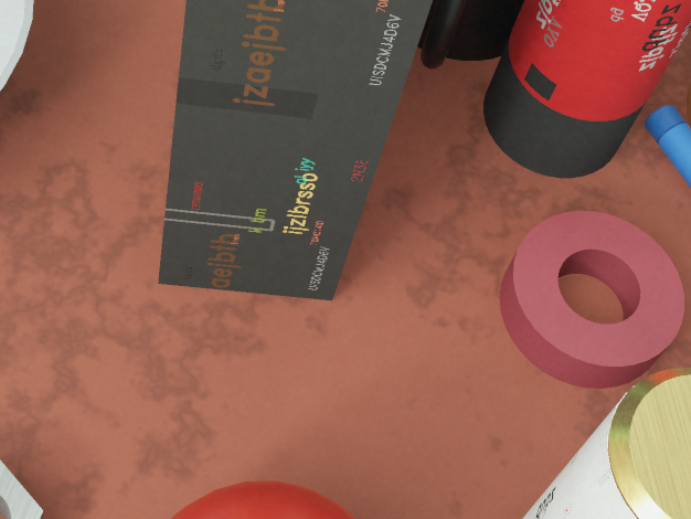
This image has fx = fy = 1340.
**Estimate depth: point (180, 468). A rough figure will do.**
46 centimetres

**distance from camera to point (603, 213)? A rough figure will do.**
52 centimetres

**Not the pixel distance, the real one: how far is point (502, 383) from point (257, 491)? A rough figure will do.**
13 centimetres

**How far into the scene is point (257, 491), counting from the camera? A rough figure will do.**
39 centimetres

**What's the depth of point (10, 69) in this frame? A rough figure will do.**
47 centimetres

**For this image, is point (502, 383) less than 70 centimetres away from the camera?**
yes

**Which sits closer to the camera, point (623, 128) or point (624, 451), in this frame?**
point (624, 451)

**What's the spatial distance between point (624, 451) and point (10, 69)? A rough figure will do.**
25 centimetres

